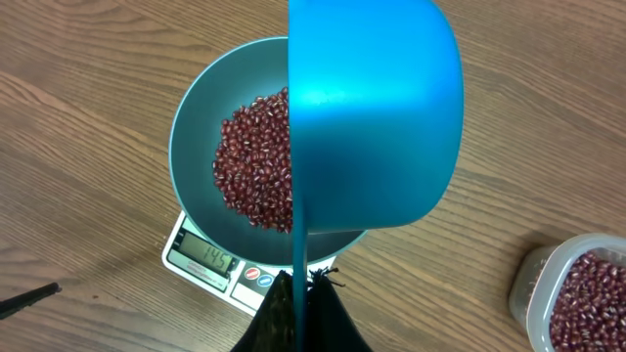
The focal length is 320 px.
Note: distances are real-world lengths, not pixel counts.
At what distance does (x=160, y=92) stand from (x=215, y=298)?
0.225 m

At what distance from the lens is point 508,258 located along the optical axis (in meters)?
0.311

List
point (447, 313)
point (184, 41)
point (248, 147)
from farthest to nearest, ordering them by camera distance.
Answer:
point (184, 41) > point (447, 313) > point (248, 147)

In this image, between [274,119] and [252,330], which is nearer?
[252,330]

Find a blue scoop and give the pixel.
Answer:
[372, 117]

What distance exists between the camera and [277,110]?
0.280 metres

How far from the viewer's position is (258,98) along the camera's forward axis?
0.284 metres

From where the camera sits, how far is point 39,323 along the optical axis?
12.86 inches

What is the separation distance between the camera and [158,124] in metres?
0.337

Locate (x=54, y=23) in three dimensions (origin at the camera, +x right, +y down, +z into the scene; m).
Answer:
(-0.287, -0.168, 0.352)

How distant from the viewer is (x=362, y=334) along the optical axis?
12.26 inches

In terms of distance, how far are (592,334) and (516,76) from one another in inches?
9.55

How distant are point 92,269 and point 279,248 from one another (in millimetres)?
227

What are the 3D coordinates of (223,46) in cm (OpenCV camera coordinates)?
(-9.4, -13.8, 34.1)

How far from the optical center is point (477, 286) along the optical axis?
0.310 meters

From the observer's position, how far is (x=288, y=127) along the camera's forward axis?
0.905 ft

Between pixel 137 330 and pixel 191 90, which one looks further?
pixel 137 330

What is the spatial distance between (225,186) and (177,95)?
0.454 feet
